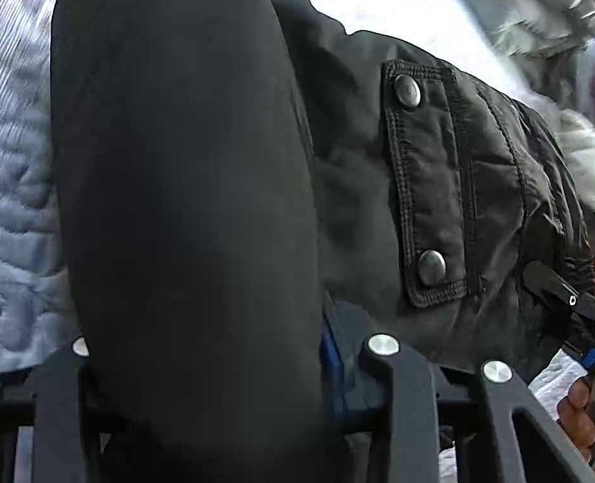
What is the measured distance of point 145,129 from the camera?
93 mm

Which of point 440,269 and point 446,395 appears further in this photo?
point 440,269

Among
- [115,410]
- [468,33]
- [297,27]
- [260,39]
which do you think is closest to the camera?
[115,410]

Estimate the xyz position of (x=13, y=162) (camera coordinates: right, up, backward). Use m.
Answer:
(-0.129, 0.032, -0.143)

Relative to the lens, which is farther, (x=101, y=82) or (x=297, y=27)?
(x=297, y=27)

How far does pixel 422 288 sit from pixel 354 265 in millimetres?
39

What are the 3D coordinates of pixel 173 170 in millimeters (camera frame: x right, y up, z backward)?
(-30, 17, -90)

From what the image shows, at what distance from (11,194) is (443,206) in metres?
0.195

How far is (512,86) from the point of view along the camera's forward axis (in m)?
0.808

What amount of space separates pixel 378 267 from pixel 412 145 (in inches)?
2.20

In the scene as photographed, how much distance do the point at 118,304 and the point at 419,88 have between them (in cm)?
15.7

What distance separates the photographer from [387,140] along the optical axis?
159 mm

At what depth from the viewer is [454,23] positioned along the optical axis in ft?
2.197

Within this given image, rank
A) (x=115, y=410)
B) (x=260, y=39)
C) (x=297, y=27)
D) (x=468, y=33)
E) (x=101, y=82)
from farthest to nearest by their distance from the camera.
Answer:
(x=468, y=33)
(x=297, y=27)
(x=260, y=39)
(x=101, y=82)
(x=115, y=410)

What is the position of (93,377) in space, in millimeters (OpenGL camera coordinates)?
(-44, -33, -76)

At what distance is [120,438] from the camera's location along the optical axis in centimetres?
7.6

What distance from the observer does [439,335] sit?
0.580 ft

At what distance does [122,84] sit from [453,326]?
178mm

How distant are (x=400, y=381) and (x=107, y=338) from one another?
2.54 inches

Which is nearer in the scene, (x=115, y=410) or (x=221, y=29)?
(x=115, y=410)

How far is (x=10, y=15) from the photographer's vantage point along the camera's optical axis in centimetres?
14.5

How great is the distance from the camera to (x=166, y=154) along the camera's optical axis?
0.092 metres

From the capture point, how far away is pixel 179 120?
9.5cm
